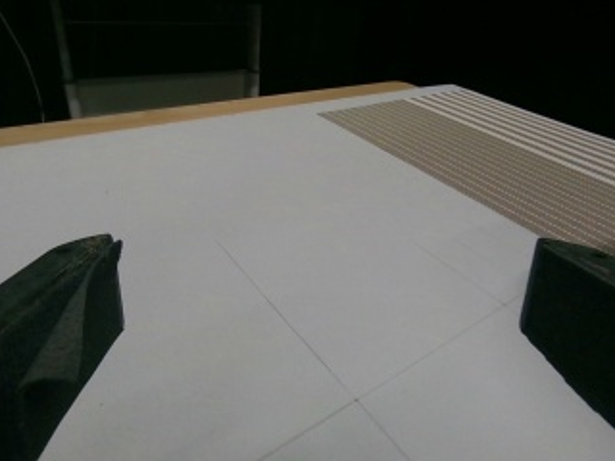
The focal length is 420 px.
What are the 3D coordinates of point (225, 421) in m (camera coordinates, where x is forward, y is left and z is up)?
(0.171, 0.034, -0.080)

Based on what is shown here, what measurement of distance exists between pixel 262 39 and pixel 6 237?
1.599m

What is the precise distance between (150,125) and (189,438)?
344 millimetres

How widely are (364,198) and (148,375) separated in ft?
0.714

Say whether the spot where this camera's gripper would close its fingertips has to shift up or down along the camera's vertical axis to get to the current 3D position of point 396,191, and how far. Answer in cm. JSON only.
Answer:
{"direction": "up", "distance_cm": 4.0}

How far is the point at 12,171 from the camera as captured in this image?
1.011 feet

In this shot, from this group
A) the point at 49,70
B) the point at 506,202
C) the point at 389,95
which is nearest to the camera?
the point at 506,202

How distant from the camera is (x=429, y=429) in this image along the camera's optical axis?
18.3 centimetres

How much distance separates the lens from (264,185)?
0.341 m

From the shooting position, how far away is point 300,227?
0.297 metres

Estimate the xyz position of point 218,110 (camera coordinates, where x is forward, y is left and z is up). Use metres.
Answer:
(0.486, 0.106, 0.142)

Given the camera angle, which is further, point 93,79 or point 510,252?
point 93,79

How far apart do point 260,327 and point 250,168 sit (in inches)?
7.22

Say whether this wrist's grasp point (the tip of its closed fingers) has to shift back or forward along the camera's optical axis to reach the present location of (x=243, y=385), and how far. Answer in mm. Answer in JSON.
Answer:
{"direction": "forward", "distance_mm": 73}

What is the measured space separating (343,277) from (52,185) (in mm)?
227

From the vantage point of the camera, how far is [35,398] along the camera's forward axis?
0.059 metres

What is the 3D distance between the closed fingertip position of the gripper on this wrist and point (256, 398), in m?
0.100

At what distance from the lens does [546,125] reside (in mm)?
542

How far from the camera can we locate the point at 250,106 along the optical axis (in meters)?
0.512

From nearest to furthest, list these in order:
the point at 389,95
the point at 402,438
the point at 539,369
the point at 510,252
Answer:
1. the point at 402,438
2. the point at 539,369
3. the point at 510,252
4. the point at 389,95

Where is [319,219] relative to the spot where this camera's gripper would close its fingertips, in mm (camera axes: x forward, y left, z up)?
(195, -6, 14)

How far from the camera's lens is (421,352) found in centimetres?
21.8

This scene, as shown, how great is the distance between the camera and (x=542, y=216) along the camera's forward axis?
34.9cm

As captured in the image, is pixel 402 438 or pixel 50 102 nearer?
pixel 402 438

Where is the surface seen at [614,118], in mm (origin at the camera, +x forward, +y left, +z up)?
(686, -482, 178)

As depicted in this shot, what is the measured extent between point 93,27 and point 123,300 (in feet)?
4.862

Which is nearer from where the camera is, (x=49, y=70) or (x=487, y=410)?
(x=487, y=410)
